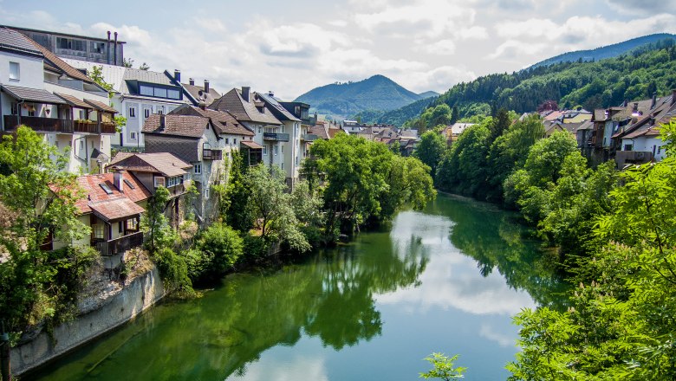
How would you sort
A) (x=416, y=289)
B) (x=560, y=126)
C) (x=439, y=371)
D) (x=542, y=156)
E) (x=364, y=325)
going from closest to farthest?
(x=439, y=371) → (x=364, y=325) → (x=416, y=289) → (x=542, y=156) → (x=560, y=126)

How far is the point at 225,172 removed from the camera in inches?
1394

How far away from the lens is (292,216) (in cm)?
3491

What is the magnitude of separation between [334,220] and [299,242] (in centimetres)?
778

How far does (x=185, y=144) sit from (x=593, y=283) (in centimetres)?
2608

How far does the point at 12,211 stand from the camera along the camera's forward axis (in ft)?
59.9

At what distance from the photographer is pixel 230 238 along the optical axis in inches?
1168

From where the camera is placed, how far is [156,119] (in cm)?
3391

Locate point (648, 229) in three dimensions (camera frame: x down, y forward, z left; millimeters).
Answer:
(761, 9008, -5993)

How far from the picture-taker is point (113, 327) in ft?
73.5

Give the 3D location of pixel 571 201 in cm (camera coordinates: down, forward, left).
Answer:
(85, 3684, -1843)

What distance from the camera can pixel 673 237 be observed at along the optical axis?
26.4 feet

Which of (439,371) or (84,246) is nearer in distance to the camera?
(439,371)

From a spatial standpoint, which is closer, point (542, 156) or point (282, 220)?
point (282, 220)

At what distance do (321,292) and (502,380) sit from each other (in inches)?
546

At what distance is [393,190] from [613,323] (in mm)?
37825

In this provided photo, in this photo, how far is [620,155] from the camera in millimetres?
41406

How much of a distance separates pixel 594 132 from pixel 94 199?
176ft

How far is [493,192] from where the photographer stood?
7212 centimetres

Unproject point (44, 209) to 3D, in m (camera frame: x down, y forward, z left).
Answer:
(0.74, 18.61, 11.69)

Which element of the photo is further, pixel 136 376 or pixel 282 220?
pixel 282 220

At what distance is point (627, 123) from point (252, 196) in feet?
130

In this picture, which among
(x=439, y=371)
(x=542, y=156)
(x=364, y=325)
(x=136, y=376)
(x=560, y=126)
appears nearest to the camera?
(x=439, y=371)
